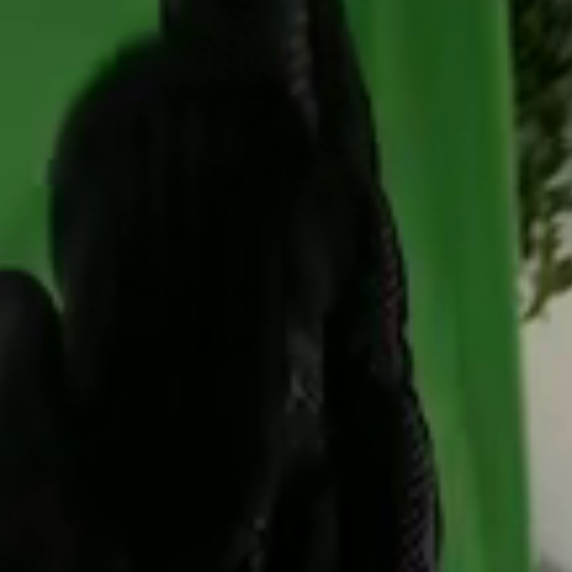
- the surface at x=500, y=2 depth: 1.4 m.
- camera-to-surface at x=415, y=166 distance: 1.4 m.
- the surface at x=495, y=23 depth: 1.4 m.
- viewer distance to the surface at x=489, y=235: 1.4 m.
- viewer distance to the surface at x=452, y=119: 1.4 m.
- range the surface at x=452, y=119 to the surface at x=500, y=2: 0.2 m.
